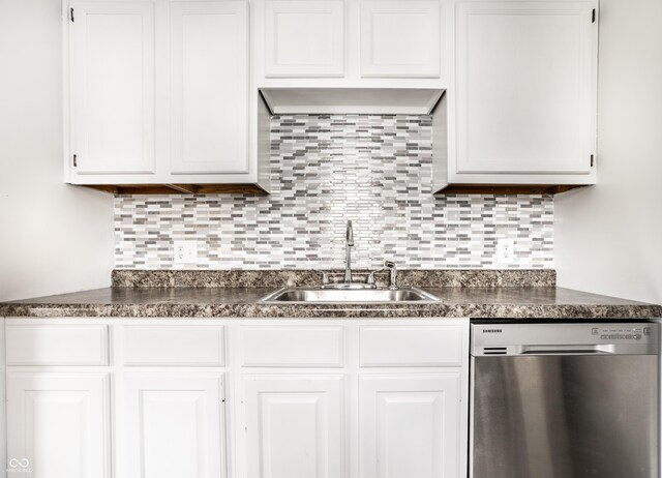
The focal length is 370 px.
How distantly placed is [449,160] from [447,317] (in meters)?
0.70

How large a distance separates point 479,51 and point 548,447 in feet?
5.25

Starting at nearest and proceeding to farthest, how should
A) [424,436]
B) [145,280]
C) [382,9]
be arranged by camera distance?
1. [424,436]
2. [382,9]
3. [145,280]

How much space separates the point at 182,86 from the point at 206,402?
4.31 feet

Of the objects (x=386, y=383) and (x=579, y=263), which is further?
(x=579, y=263)

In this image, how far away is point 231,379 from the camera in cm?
139

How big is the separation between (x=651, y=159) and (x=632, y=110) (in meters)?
0.23

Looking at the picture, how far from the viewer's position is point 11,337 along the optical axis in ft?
4.57

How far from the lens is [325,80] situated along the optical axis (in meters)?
1.65

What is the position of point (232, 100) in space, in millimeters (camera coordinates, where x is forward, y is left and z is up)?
(1637, 431, 603)

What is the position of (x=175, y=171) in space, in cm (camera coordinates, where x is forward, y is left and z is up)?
(166, 69, 30)

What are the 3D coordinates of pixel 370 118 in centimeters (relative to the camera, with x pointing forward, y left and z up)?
(197, -21, 63)

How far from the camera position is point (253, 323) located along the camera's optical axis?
1.39 meters

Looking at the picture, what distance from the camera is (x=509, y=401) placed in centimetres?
134

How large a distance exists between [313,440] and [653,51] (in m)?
1.90

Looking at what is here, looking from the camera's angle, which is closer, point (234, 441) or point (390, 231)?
point (234, 441)

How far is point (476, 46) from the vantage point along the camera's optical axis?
64.3 inches

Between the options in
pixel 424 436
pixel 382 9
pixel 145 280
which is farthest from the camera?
pixel 145 280

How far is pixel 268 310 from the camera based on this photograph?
1.37 metres

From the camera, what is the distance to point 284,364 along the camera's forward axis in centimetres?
138

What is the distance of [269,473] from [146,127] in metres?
1.50

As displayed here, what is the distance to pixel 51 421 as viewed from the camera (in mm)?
1393

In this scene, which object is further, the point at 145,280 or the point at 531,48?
the point at 145,280
